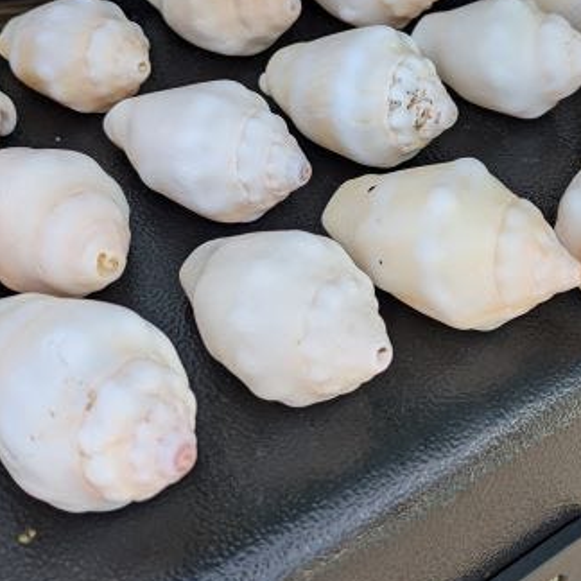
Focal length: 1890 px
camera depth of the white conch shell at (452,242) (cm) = 60.9
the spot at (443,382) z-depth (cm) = 61.0
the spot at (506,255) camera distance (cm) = 60.9
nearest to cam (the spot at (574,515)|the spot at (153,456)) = spot at (153,456)
